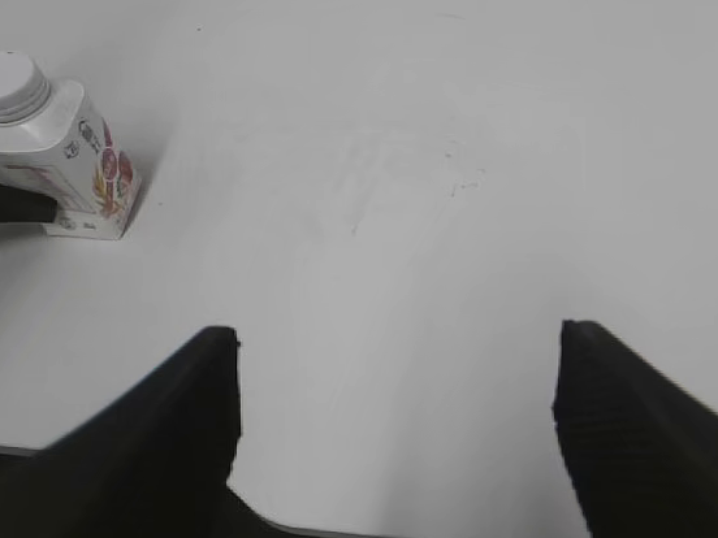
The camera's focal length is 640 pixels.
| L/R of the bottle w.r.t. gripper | left |
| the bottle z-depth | 0.386 m |
